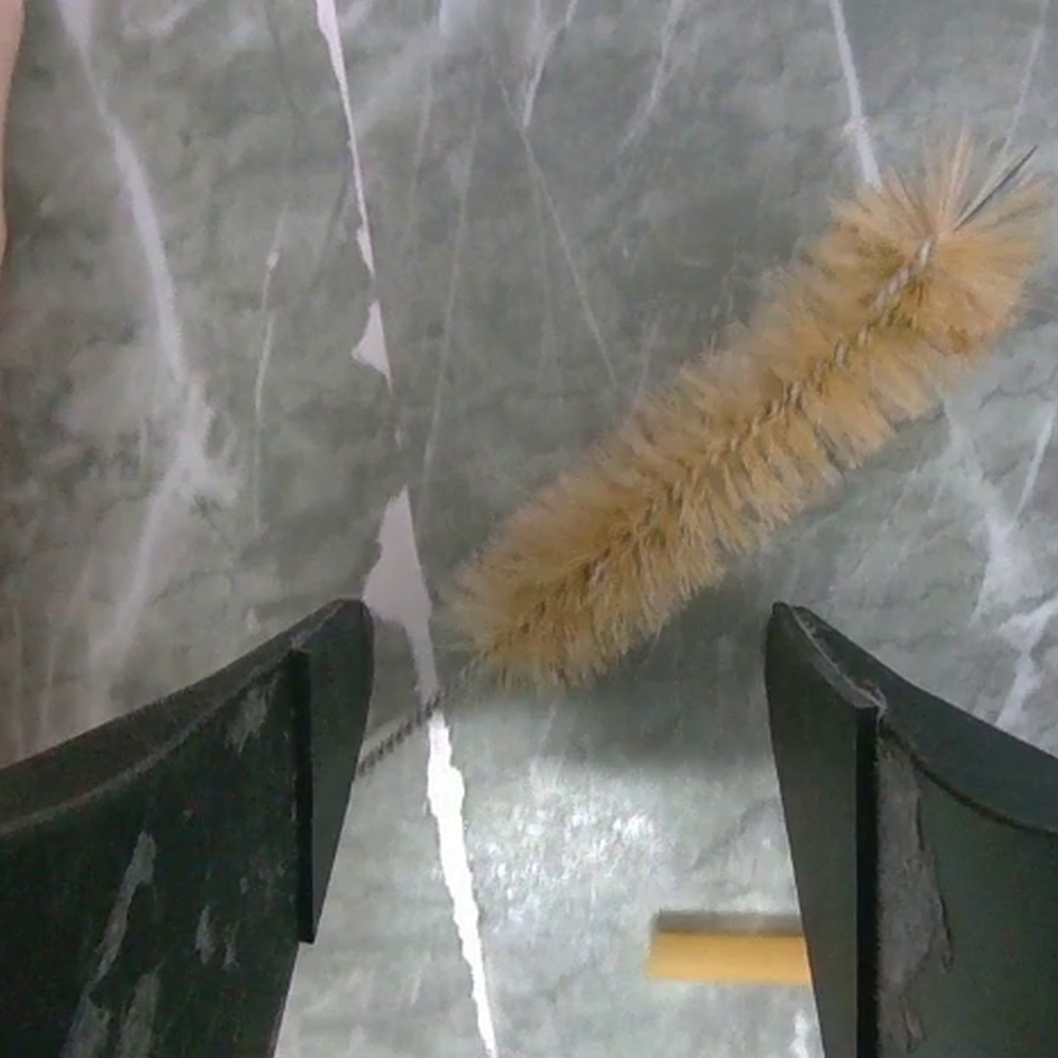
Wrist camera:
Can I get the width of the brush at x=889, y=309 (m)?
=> ~0.028 meters
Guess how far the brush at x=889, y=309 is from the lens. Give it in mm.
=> ~143 millimeters
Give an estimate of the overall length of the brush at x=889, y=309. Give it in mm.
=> ~110 millimeters
